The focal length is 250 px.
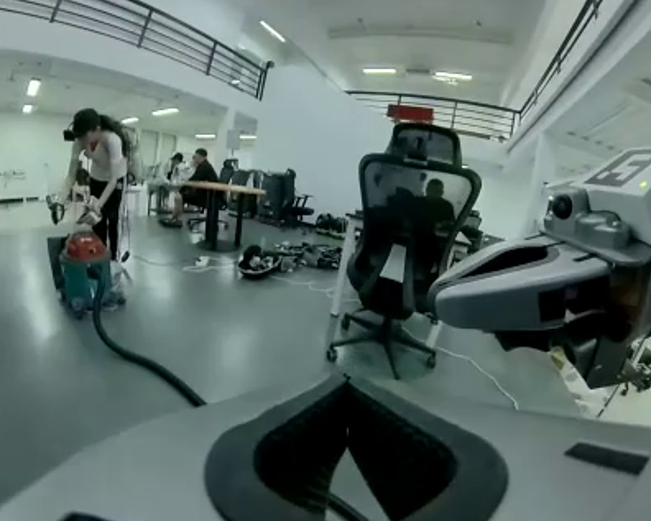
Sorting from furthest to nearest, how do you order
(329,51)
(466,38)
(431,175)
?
(329,51) → (466,38) → (431,175)

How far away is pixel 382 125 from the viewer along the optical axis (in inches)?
171.44

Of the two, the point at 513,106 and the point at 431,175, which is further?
the point at 513,106

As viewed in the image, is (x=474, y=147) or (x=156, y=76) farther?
(x=474, y=147)

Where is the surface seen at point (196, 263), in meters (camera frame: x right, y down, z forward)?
(-1.260, 0.036, 2.308)

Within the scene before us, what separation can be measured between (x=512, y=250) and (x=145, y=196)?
593.6 cm

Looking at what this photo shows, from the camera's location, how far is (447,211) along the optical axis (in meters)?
0.940

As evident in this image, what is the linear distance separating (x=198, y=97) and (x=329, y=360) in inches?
214.17

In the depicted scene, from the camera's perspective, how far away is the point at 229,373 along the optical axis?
1.107 m

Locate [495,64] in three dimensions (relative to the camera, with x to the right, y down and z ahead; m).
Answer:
(4.949, -5.825, 5.212)

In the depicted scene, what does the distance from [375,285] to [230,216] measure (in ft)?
15.855

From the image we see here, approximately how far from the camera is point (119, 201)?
1.668 m

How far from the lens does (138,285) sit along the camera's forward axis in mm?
1720

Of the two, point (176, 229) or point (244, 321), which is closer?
point (244, 321)

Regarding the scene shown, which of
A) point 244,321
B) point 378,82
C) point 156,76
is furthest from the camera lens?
point 378,82

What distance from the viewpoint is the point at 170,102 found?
4562 mm

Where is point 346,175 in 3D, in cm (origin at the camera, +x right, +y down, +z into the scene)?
(39.8, -171.2, 479.7)

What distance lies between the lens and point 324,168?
4.943 metres

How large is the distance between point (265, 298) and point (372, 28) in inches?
310.77

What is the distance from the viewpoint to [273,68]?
16.625 feet

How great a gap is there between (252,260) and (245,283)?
242 millimetres

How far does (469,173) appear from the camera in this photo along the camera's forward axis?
2.759ft

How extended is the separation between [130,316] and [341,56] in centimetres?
959.7
